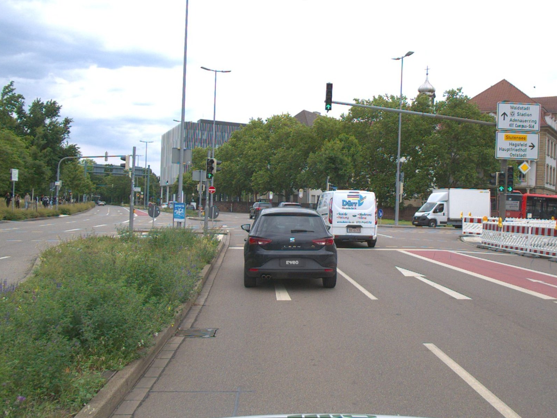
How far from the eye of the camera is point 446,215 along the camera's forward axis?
4504 cm

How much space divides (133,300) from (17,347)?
133cm

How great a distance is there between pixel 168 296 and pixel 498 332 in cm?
413

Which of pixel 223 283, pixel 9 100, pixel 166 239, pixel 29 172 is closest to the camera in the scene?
pixel 223 283

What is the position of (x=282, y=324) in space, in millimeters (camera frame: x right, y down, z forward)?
(58, 1470, 7520)

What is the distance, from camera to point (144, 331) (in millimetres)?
5299

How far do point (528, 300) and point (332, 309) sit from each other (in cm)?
359

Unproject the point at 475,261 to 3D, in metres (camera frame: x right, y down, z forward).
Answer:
(5.75, 1.44, 16.19)

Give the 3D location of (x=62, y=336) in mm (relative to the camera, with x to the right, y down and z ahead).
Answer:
(-1738, 978, 4610)

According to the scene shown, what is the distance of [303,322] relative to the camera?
7659mm

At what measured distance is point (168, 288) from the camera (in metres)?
6.87

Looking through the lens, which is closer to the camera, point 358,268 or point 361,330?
point 361,330

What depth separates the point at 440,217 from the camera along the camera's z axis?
44881mm

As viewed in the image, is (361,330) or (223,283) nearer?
(361,330)

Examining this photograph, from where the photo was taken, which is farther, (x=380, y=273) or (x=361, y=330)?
(x=380, y=273)

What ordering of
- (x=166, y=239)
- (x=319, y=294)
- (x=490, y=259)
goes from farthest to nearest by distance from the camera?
(x=490, y=259)
(x=166, y=239)
(x=319, y=294)

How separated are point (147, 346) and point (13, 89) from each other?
2883 inches

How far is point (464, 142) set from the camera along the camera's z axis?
78.4 meters

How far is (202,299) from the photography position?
9.38 m

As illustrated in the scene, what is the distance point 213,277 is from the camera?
12156 mm

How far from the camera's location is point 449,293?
10116mm

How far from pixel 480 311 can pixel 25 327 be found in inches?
248

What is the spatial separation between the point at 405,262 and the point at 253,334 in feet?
30.8
